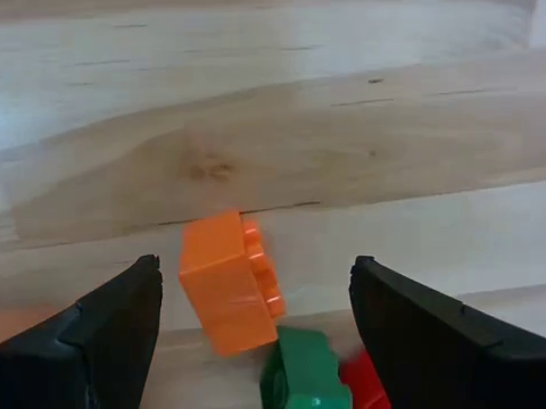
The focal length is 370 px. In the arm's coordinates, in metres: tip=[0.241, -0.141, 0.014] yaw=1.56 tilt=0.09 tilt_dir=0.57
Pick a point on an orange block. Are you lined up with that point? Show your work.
Orange block: pixel (229, 283)
Spot straight below the gripper: (257, 272)
Error right in the picture ≈ -0.009 m
Error up in the picture ≈ 0.004 m
Picture right, in the arm's axes = (cos(yaw), sin(yaw)) = (cos(1.56), sin(1.56)) = (0.011, 1.000)
Picture up, in the arm's axes = (-sin(yaw), cos(yaw)) = (-1.000, 0.011)
Move = error right * picture right + error up * picture up = -0.009 * (0.011, 1.000) + 0.004 * (-1.000, 0.011) = (-0.004, -0.009) m
New position = tip + move = (0.241, -0.141) + (-0.004, -0.009) = (0.237, -0.150) m
Length of the move = sqrt((-0.004)^2 + (-0.009)^2) = 0.010 m
Lined up (within 0.02 m)? 0.010 < 0.02, so yes
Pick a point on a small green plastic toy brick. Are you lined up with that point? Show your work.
Small green plastic toy brick: pixel (303, 385)
Spot straight below the gripper: (257, 272)
Error right in the picture ≈ 0.015 m
Error up in the picture ≈ -0.041 m
Picture right, in the arm's axes = (cos(yaw), sin(yaw)) = (cos(1.56), sin(1.56)) = (0.011, 1.000)
Picture up, in the arm's axes = (-sin(yaw), cos(yaw)) = (-1.000, 0.011)
Move = error right * picture right + error up * picture up = 0.015 * (0.011, 1.000) + (-0.041) * (-1.000, 0.011) = (0.041, 0.015) m
New position = tip + move = (0.241, -0.141) + (0.041, 0.015) = (0.282, -0.126) m
Length of the move = sqrt(0.041^2 + 0.015^2) = 0.044 m
Lined up (within 0.02 m)? 0.044 >= 0.02, so no
